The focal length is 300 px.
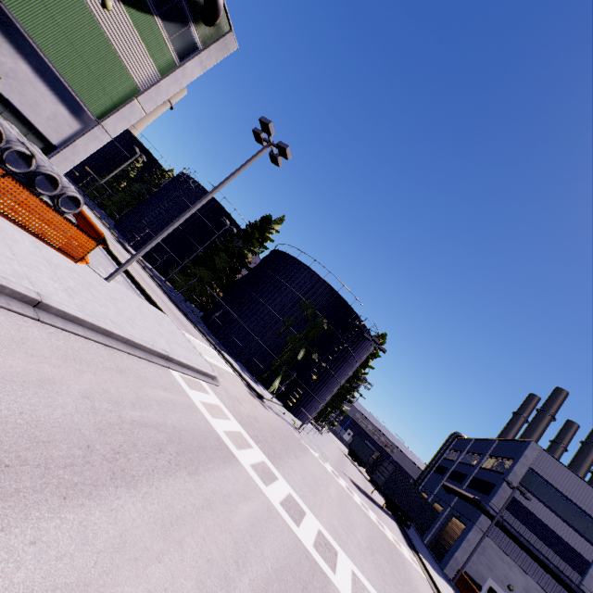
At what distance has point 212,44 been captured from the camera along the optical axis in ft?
59.3

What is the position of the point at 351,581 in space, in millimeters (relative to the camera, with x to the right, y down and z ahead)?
(1592, 8228, 8562)

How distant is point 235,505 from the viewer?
6719 mm

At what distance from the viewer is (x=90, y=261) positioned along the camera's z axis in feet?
44.7

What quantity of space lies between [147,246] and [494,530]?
37645 millimetres

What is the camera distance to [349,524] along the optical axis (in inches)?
539

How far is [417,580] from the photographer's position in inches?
623

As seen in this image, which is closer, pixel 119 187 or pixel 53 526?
pixel 53 526

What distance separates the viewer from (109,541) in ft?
11.8

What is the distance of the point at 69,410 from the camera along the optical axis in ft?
16.0

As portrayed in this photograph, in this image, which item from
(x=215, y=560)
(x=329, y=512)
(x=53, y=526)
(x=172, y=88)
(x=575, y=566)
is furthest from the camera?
(x=575, y=566)

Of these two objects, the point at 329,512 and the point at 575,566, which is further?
the point at 575,566

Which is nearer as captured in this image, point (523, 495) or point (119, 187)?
point (523, 495)

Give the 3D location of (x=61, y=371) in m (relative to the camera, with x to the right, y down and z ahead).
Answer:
(-4.38, 1.39, 5.52)

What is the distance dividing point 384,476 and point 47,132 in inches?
1384

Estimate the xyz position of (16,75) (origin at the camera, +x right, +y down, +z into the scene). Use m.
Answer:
(-12.62, -9.95, 13.35)

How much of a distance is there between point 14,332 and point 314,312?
2616 cm

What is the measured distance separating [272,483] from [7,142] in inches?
585

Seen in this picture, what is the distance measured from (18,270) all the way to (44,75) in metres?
13.4

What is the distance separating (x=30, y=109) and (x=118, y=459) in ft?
59.1

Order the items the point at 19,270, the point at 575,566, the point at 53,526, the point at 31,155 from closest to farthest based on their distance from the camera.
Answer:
1. the point at 53,526
2. the point at 19,270
3. the point at 31,155
4. the point at 575,566

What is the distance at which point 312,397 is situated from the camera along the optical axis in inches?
1246

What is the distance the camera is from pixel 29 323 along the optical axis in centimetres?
591
